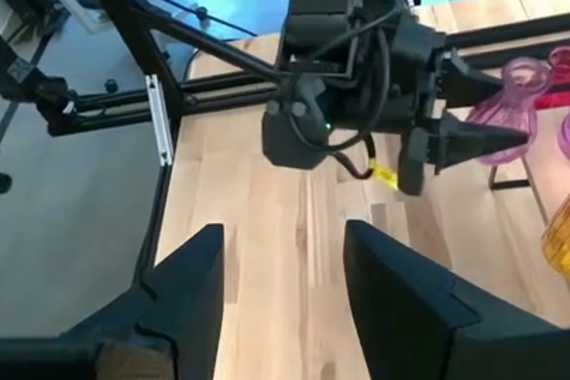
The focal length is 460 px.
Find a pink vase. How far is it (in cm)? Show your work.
Pixel: (507, 110)
Edges: (489, 98), (536, 129)
Size in the image = √((536 − 489)² + (129 − 98)²) = 56 px
Real size ≈ 4.8 cm
Depth = focal length × real size ÷ size in the image = 460 × 4.8 ÷ 56 = 39.4 cm
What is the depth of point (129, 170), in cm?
201.9
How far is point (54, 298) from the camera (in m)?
1.728
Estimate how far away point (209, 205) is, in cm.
71.3
